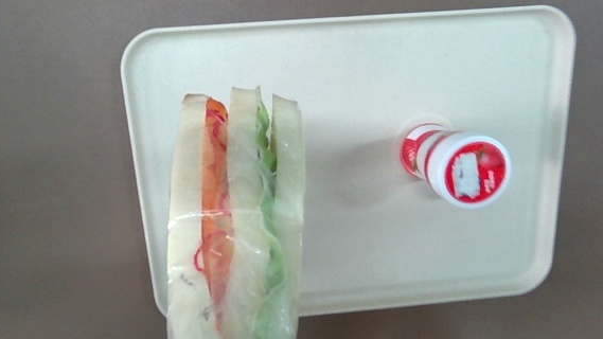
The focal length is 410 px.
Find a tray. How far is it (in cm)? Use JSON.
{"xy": [489, 71], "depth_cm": 36.1}
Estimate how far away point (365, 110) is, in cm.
36.1
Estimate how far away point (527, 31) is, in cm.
35.5
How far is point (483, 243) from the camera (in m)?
0.40
